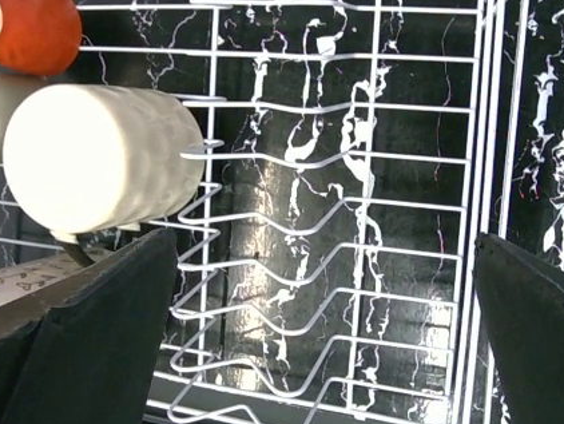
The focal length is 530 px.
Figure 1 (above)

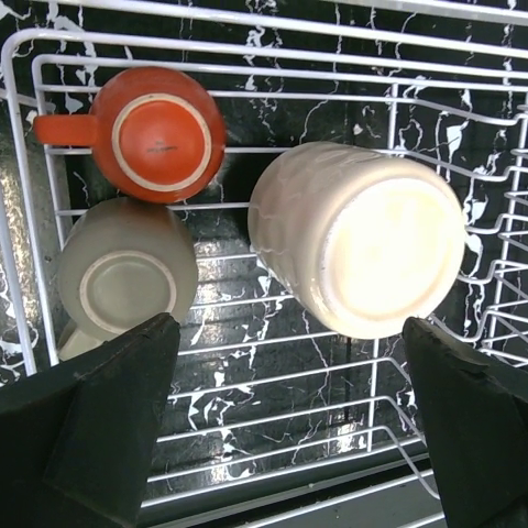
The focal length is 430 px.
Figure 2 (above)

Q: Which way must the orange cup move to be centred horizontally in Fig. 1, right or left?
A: right
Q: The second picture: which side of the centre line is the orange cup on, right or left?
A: left
